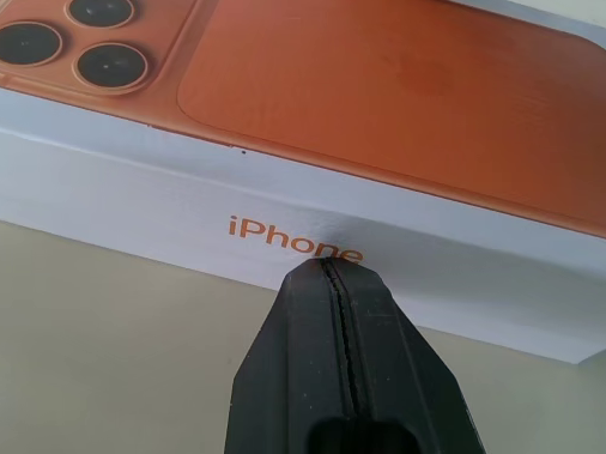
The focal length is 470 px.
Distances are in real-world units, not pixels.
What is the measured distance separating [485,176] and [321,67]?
43 mm

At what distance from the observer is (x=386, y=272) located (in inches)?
4.05

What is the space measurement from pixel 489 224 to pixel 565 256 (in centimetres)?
1.6

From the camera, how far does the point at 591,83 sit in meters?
0.13

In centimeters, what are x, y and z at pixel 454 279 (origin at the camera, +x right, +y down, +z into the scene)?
(3.2, 1.1, 10.1)

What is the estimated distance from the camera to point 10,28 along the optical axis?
98 millimetres

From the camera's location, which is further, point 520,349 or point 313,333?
point 520,349

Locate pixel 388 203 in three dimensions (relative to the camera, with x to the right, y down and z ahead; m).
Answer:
(0.016, -0.004, 0.090)

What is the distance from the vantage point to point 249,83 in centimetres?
10.0

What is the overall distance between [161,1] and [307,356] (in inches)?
3.62

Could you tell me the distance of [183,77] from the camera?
98 mm

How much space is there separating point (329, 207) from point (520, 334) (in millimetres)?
67

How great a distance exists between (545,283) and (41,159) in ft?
0.34

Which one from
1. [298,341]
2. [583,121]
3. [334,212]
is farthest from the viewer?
[583,121]

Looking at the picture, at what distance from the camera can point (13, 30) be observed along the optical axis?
98 mm

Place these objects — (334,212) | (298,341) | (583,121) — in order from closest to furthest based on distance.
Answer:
1. (298,341)
2. (334,212)
3. (583,121)

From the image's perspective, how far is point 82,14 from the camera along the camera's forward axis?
10.4 centimetres

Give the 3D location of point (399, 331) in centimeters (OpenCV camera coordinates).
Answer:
(1.4, 1.5, 6.9)

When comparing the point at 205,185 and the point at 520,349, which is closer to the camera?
the point at 205,185

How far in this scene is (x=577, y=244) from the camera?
9.4 cm

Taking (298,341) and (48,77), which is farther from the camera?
(48,77)

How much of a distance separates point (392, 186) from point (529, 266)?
0.103 feet

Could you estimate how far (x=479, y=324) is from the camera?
0.385 feet
